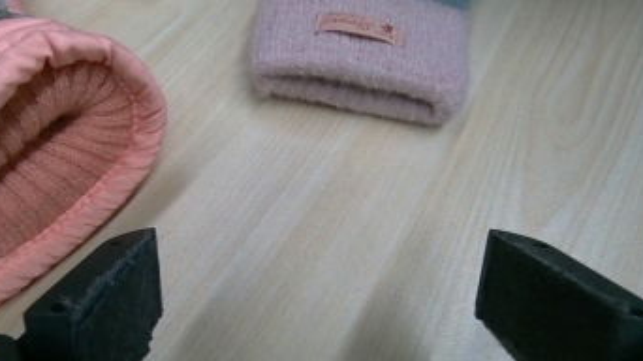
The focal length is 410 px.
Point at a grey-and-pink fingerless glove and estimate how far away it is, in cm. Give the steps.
Position in the image: (367, 57)
Edges: (252, 62), (467, 62)
Size in pixels = 467 - 252 = 215 px
Physical size ~ 7.9 cm
Depth = focal length * physical size / size in pixels = 410 * 7.9 / 215 = 15.1 cm
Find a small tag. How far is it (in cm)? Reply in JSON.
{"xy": [360, 25], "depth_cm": 14.4}
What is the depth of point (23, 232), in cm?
11.2
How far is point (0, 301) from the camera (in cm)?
11.3
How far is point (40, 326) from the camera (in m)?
0.060
